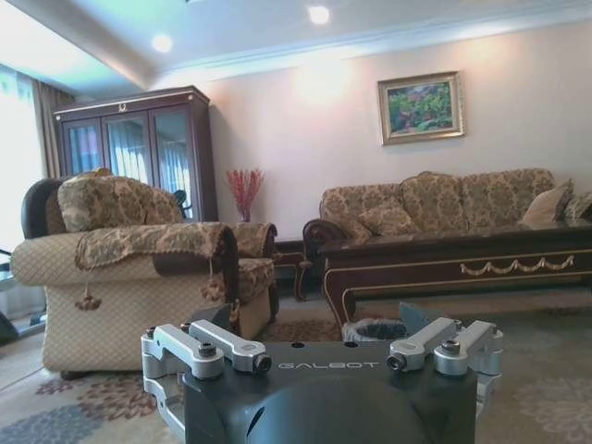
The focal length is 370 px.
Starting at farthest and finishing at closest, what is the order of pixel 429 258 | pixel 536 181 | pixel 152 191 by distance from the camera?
pixel 536 181
pixel 152 191
pixel 429 258

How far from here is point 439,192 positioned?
10.465 ft

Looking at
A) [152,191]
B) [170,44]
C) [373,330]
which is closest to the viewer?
[373,330]

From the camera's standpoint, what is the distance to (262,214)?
12.161 feet

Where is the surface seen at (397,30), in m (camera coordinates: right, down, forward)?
(0.965, -1.913, 3.476)

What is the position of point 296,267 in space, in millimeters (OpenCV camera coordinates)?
(-6, 304, 2798)

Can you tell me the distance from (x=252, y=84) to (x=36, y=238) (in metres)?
2.74

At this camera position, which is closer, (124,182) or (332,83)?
(124,182)

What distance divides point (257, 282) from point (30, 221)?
1.02 metres

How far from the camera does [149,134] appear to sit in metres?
3.44

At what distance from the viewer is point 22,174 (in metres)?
3.31

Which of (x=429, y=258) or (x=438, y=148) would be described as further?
(x=438, y=148)

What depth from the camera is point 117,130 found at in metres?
3.52

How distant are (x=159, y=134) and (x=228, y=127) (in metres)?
0.69

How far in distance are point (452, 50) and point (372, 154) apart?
4.037ft

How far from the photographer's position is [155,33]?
319.6 cm

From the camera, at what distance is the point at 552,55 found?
3.30 meters

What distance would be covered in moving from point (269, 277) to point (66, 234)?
984mm

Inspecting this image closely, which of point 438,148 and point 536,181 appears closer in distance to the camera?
point 536,181

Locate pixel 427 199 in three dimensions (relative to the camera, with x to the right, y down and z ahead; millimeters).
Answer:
(1149, -254, 3194)

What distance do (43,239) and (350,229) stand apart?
77.86 inches

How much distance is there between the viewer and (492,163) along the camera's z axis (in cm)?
337.8

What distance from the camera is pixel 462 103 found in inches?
133.97
